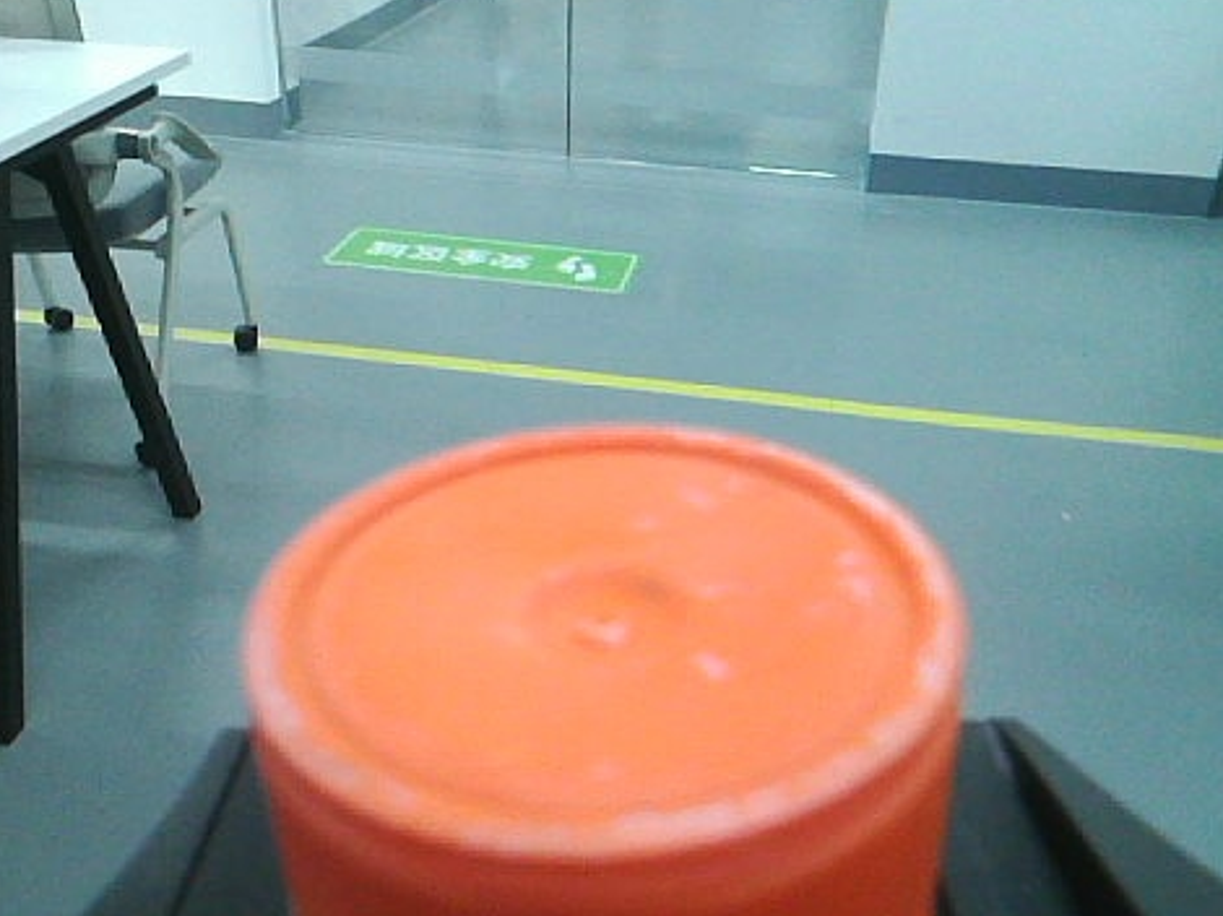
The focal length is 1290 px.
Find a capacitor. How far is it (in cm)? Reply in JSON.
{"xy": [604, 740], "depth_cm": 7.2}
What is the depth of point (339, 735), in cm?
7.3
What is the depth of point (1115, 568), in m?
2.060
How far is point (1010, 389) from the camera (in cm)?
265.4
